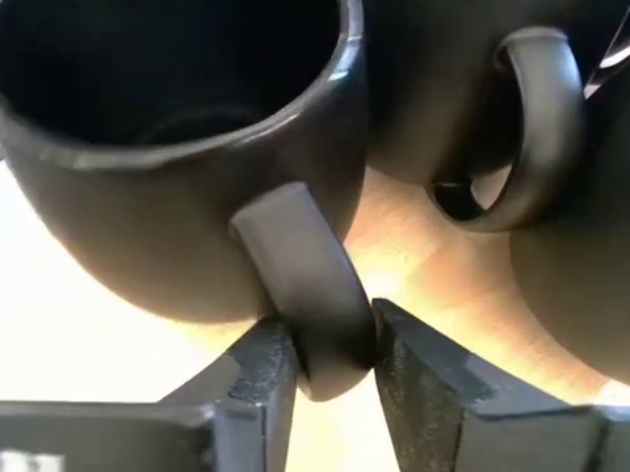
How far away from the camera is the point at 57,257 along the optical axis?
0.183 metres

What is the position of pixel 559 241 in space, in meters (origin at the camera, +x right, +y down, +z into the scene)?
(0.075, 0.002, 0.133)

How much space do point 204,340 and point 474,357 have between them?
0.391 feet

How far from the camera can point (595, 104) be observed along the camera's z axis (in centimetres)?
12.0

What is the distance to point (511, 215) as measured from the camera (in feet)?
0.433

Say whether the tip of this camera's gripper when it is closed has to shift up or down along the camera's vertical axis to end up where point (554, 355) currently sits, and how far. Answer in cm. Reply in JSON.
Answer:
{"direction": "down", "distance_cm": 2.6}

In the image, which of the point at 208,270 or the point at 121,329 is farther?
the point at 121,329

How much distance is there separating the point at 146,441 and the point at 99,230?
6.4 centimetres

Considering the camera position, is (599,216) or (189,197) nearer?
(189,197)

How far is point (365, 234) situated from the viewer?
18.9 centimetres

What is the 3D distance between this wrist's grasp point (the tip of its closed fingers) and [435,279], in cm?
8.4

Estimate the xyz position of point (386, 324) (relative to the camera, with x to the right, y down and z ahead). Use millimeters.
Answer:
(15, 19, 90)

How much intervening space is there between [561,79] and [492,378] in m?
0.085

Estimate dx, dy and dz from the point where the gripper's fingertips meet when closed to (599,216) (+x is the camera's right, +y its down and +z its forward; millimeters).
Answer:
(72, -25, 7)

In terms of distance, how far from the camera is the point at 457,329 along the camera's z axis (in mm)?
170

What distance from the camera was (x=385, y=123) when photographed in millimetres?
159

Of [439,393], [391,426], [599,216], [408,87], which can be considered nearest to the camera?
[439,393]

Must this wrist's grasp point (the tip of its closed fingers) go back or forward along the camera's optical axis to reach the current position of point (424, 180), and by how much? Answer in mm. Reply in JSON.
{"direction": "forward", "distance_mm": 67}

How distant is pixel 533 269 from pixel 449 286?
0.035 metres

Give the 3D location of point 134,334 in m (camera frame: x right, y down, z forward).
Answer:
(-0.073, 0.040, 0.167)

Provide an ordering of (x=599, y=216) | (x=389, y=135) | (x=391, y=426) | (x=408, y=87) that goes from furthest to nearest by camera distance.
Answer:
1. (x=389, y=135)
2. (x=408, y=87)
3. (x=599, y=216)
4. (x=391, y=426)

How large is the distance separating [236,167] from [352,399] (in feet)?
0.368

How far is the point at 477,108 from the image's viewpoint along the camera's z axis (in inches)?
5.39

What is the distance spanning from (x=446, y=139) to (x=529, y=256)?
0.050 m

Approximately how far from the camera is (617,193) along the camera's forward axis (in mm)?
111

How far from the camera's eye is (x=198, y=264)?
0.094 m

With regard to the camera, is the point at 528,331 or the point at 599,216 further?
the point at 528,331
